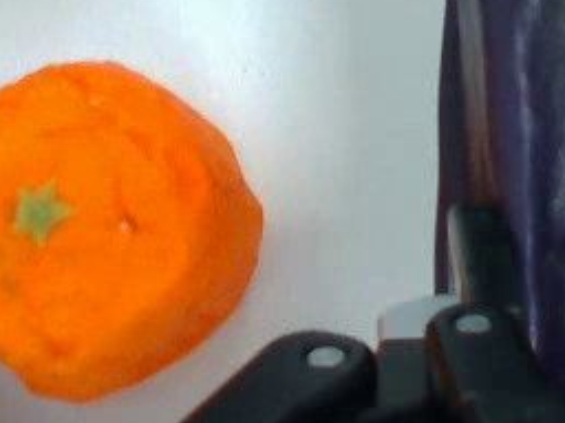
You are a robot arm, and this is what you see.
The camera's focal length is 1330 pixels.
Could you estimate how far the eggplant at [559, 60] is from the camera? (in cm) 18.1 centimetres.
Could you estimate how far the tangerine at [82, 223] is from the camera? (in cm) 22.6 centimetres.
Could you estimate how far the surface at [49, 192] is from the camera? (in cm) 22.7 centimetres.
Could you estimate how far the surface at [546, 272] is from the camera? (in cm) 18.0 centimetres.
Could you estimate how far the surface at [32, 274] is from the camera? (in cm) 22.6 centimetres.
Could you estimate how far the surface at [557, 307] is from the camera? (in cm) 18.0 centimetres.
